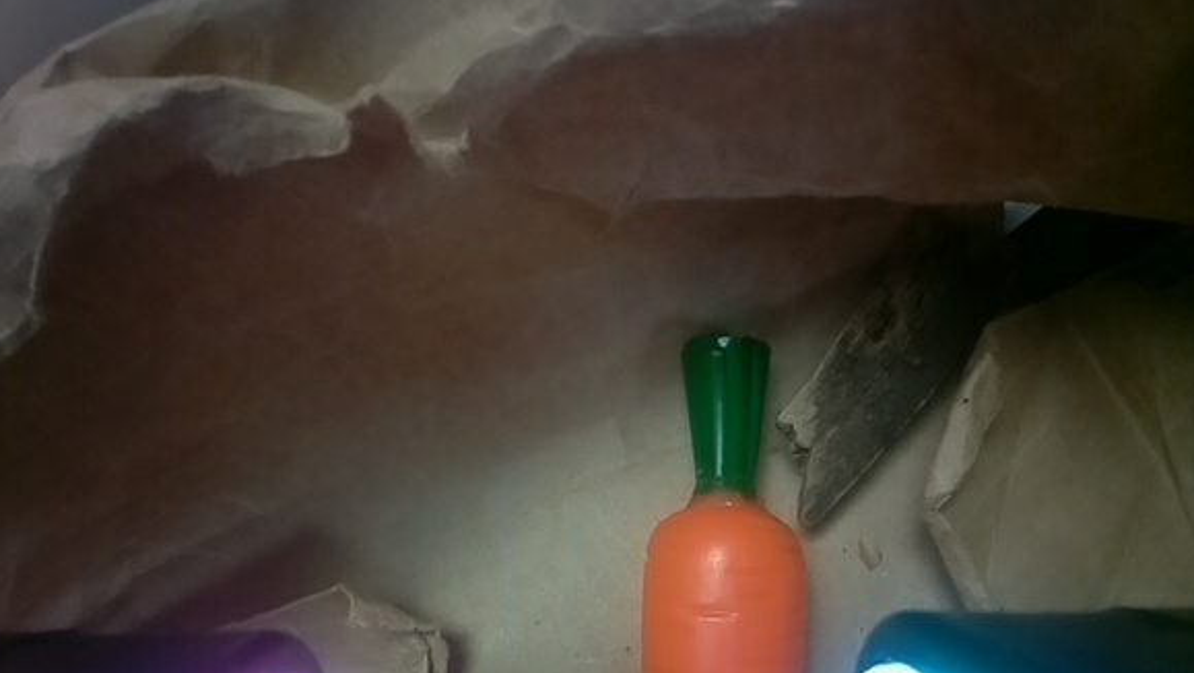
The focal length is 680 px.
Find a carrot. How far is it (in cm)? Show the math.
Pixel: (724, 568)
Endpoints: (644, 630), (805, 630)
Size in the image = 805 - 644 = 161 px
Actual size: about 2.8 cm
Distance from the camera = focal length * actual size / size in the image = 680 * 2.8 / 161 = 11.8 cm
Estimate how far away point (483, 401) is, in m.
0.144
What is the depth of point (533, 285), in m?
0.134
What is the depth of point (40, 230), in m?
0.063
